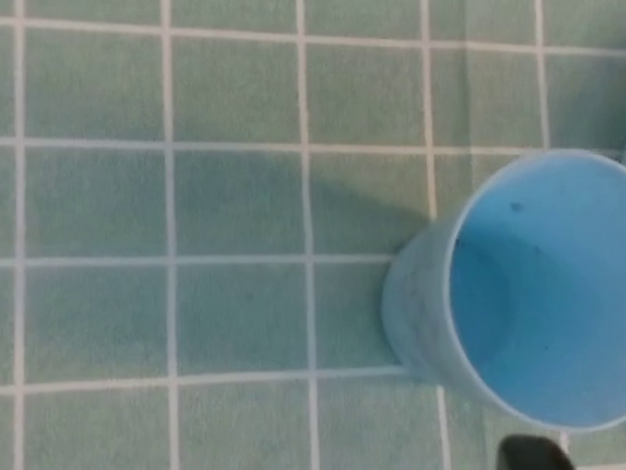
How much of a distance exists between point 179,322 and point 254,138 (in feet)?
0.240

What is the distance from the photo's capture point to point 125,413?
0.310 metres

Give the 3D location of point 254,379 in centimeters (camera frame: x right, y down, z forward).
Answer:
(-2.1, 5.1, 32.3)

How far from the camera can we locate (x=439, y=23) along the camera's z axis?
0.365 metres

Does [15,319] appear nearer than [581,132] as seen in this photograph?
Yes

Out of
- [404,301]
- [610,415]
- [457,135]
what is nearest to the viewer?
[610,415]

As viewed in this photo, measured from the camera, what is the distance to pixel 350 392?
0.330 m

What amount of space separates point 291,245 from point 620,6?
0.176 meters

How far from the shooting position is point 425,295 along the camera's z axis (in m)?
0.262

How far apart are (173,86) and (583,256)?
156 mm

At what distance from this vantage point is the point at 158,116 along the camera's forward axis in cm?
33.2

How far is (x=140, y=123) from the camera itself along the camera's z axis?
0.330 meters

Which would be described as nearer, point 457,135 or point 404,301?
point 404,301

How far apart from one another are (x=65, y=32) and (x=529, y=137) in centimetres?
18.0

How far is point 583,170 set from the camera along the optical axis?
265mm

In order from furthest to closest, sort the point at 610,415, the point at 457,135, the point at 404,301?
1. the point at 457,135
2. the point at 404,301
3. the point at 610,415

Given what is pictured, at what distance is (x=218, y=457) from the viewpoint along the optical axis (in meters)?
0.315

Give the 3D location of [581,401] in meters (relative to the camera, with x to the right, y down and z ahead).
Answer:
(0.080, 0.049, 0.268)

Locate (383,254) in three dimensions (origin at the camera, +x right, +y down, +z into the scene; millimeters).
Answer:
(27, 7, 343)

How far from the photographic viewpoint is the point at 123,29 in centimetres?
33.4

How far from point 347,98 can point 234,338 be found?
0.334ft

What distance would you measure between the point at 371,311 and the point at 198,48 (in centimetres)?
11.6
